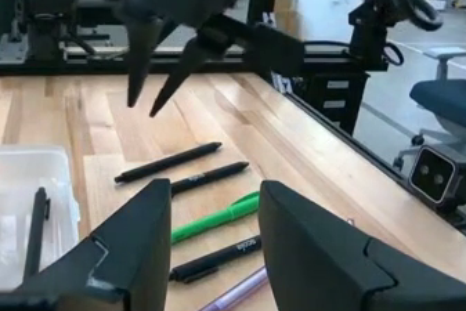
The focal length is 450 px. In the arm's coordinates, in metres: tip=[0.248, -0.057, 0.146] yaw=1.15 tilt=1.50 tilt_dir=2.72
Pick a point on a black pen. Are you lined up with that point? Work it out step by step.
Black pen: at (185, 274)
Going straight down, the gripper lands: below the image
Gap right in the image ≈ 0.009 m
Gap up in the image ≈ 0.167 m
Image right, in the arm's axes = (cos(yaw), sin(yaw)) = (cos(1.15), sin(1.15)) = (0.408, 0.913)
Image up, in the arm's axes = (-sin(yaw), cos(yaw)) = (-0.913, 0.408)
Move = gap right × image right + gap up × image up = 0.009 × (0.408, 0.913) + 0.167 × (-0.913, 0.408) = (-0.149, 0.076) m
Goal = tip + move = (0.248, -0.057) + (-0.149, 0.076) = (0.099, 0.019) m
Length of the move = √((-0.149)² + 0.076²) = 0.167 m
Lined up (within 0.02 m)? 0.167 ≥ 0.02, so no
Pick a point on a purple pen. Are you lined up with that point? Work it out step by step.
Purple pen: at (246, 288)
Going straight down, the gripper lands: below the image
Gap right in the image ≈ 0.051 m
Gap up in the image ≈ 0.152 m
Image right, in the arm's axes = (cos(yaw), sin(yaw)) = (cos(1.15), sin(1.15)) = (0.408, 0.913)
Image up, in the arm's axes = (-sin(yaw), cos(yaw)) = (-0.913, 0.408)
Move = gap right × image right + gap up × image up = 0.051 × (0.408, 0.913) + 0.152 × (-0.913, 0.408) = (-0.118, 0.109) m
Goal = tip + move = (0.248, -0.057) + (-0.118, 0.109) = (0.130, 0.052) m
Length of the move = √((-0.118)² + 0.109²) = 0.161 m
Lined up (within 0.02 m)? 0.161 ≥ 0.02, so no
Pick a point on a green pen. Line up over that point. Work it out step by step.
Green pen: at (244, 208)
Going straight down, the gripper lands: below the image
Gap right in the image ≈ 0.063 m
Gap up in the image ≈ 0.255 m
Image right, in the arm's axes = (cos(yaw), sin(yaw)) = (cos(1.15), sin(1.15)) = (0.408, 0.913)
Image up, in the arm's axes = (-sin(yaw), cos(yaw)) = (-0.913, 0.408)
Move = gap right × image right + gap up × image up = 0.063 × (0.408, 0.913) + 0.255 × (-0.913, 0.408) = (-0.207, 0.162) m
Goal = tip + move = (0.248, -0.057) + (-0.207, 0.162) = (0.041, 0.105) m
Length of the move = √((-0.207)² + 0.162²) = 0.263 m
Already lined up (within 0.02 m)? 0.263 ≥ 0.02, so no
